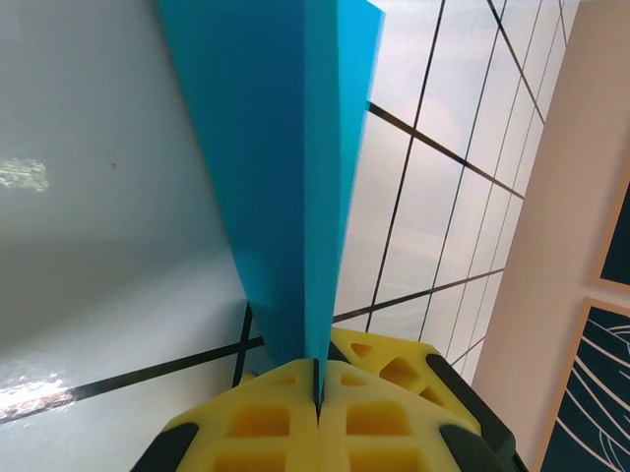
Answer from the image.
pixel x=216, y=57 to pixel x=79, y=236 straight line (mm) = 54
which nearer pixel x=403, y=126 or pixel x=453, y=136 = pixel x=403, y=126
range to pixel x=216, y=57 (mm) = 96
nearer the camera, pixel x=79, y=236 or pixel x=539, y=417 = pixel x=79, y=236
measured distance pixel x=453, y=136 to pixel x=539, y=417 (mm) = 513
range to pixel x=559, y=338 (mm) = 555
viewer distance to pixel x=587, y=34 (mm) = 544
